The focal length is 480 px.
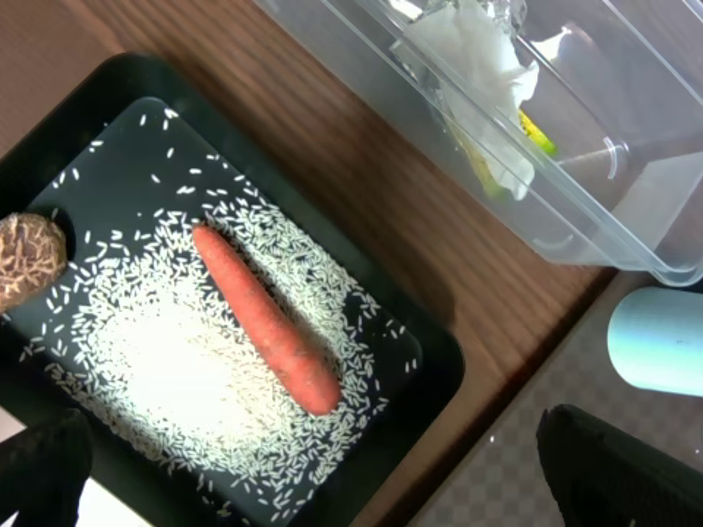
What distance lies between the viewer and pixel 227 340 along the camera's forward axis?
0.957 ft

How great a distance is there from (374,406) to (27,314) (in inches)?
8.71

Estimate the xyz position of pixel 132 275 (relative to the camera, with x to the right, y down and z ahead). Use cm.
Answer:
(-13.2, 0.7, 27.7)

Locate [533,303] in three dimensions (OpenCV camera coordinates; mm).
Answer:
(131, 29, 355)

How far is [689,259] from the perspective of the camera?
0.269 m

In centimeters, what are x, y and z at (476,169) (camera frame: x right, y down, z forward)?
(7.5, -5.7, 29.5)

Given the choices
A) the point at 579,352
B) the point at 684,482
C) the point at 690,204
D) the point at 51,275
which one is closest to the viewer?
the point at 684,482

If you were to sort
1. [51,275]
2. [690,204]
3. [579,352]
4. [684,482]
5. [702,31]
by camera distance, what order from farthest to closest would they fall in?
[579,352], [690,204], [702,31], [51,275], [684,482]

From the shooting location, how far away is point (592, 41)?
1.052 ft

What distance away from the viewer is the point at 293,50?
309 millimetres

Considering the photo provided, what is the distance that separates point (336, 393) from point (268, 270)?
87 mm

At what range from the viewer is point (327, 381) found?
11.10 inches

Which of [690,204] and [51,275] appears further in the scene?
[690,204]

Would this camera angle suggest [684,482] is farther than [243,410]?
No

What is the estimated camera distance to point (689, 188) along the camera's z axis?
309 mm

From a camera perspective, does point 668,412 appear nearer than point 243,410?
No

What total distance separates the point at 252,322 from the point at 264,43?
18.0 cm

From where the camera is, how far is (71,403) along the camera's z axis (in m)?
0.267

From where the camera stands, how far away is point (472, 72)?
0.299 metres

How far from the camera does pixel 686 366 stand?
316 mm

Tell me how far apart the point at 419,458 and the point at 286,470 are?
0.303ft

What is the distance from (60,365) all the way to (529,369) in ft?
1.023

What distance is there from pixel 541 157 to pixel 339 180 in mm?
125
